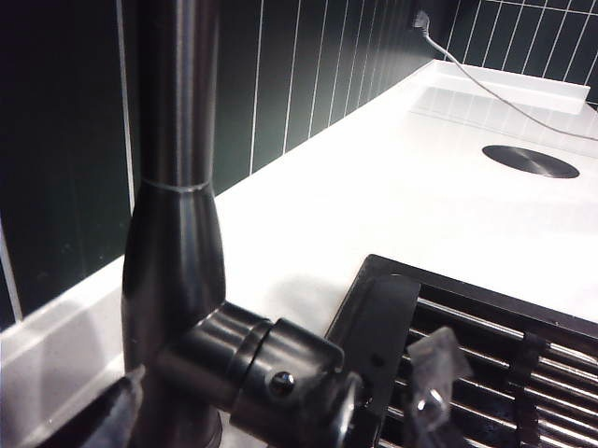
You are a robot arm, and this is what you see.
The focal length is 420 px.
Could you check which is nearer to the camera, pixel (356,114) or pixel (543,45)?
Pixel (356,114).
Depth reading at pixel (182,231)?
14.8 cm.
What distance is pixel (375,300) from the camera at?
33.4 cm.
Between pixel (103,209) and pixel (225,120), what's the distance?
12.9 cm.
